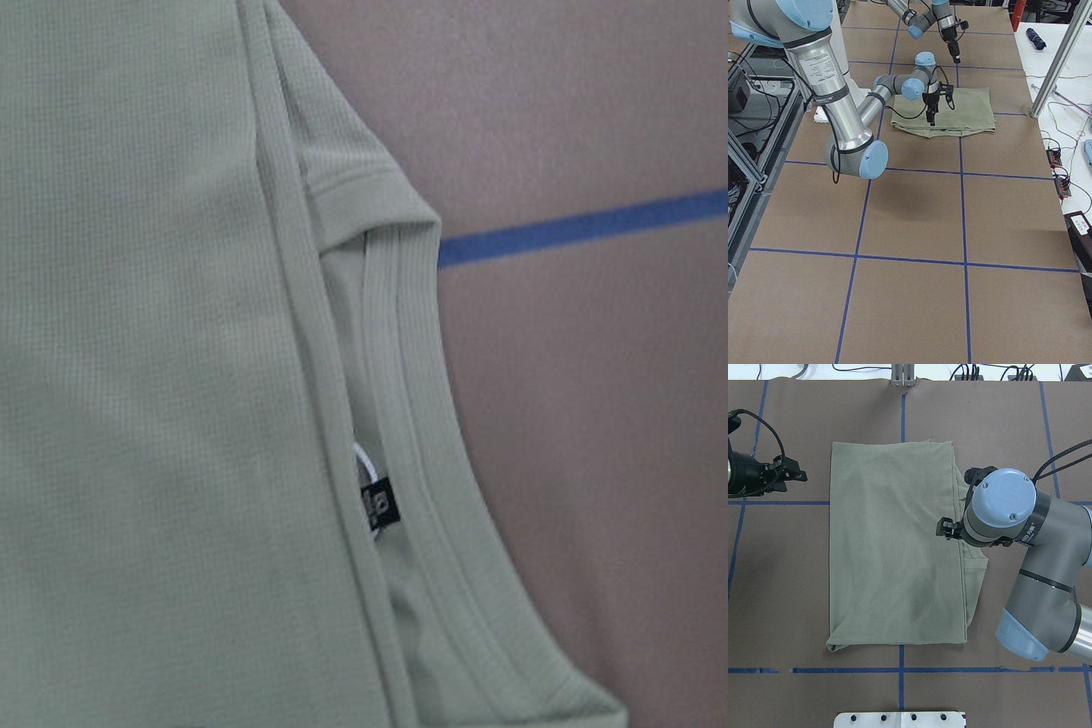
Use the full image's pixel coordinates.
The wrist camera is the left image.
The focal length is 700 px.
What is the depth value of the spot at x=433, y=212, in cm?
23.1
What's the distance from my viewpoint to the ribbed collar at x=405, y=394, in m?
0.225
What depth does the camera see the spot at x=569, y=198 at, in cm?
24.3
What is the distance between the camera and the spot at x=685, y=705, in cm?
21.1
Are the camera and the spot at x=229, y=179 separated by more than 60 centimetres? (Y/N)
N
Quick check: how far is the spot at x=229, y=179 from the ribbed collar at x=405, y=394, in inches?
3.8
